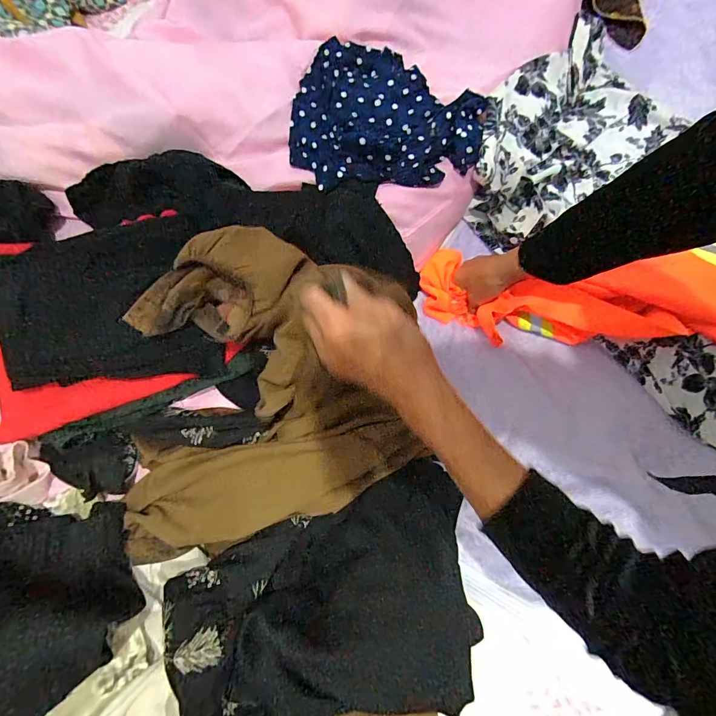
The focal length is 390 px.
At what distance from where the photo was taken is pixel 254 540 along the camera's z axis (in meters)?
0.468

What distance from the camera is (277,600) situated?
429mm

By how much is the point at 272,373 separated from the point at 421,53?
0.605 m

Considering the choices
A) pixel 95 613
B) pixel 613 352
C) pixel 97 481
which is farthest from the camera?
pixel 613 352

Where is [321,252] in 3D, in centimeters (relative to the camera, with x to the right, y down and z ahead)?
(-5.3, -15.1, 55.6)

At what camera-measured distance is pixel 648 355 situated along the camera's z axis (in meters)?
0.580

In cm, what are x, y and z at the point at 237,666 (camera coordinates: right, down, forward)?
(-12.4, 31.7, 39.9)

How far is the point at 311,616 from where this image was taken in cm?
41.7

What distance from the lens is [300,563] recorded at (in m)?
0.449

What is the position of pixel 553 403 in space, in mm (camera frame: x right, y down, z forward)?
(290, 68, 574)

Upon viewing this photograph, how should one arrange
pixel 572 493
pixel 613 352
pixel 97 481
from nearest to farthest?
pixel 97 481
pixel 572 493
pixel 613 352

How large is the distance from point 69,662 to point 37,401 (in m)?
0.280

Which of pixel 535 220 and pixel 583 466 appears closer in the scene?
pixel 583 466

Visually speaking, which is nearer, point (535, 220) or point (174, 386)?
point (174, 386)

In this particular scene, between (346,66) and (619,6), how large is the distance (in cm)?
59.9

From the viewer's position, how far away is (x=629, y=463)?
54.5 cm

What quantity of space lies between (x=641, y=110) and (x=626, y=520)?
698mm

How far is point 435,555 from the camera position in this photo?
1.439 ft

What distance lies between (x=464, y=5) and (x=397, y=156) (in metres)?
0.329

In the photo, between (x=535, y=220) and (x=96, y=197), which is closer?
(x=96, y=197)

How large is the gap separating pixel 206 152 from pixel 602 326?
2.023ft

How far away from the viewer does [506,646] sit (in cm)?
48.3

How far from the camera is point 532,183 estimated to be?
2.107 ft
